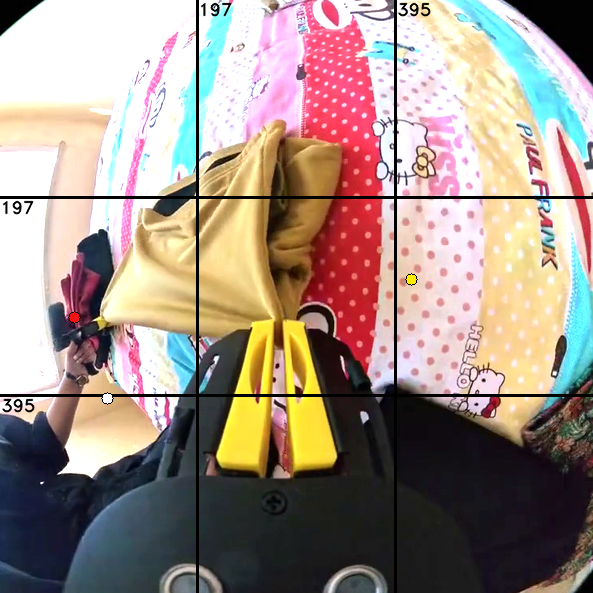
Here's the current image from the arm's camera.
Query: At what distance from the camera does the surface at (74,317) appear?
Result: Approx. 55.6 cm
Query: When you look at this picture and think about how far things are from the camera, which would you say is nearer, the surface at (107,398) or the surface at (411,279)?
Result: The surface at (411,279)
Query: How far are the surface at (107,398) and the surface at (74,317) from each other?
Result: Approx. 144.5 cm
